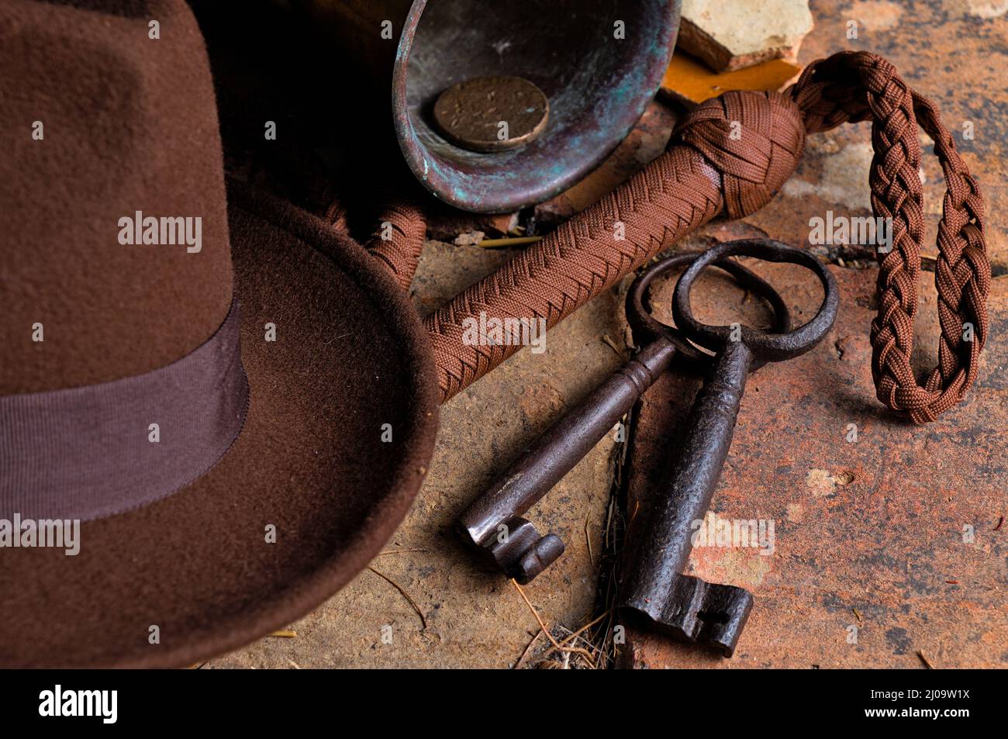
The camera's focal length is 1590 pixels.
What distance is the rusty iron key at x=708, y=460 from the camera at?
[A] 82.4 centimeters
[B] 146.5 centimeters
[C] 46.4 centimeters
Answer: [C]
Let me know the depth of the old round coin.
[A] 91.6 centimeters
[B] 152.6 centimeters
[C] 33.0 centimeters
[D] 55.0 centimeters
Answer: [D]
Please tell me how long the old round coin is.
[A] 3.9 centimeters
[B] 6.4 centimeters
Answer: [A]
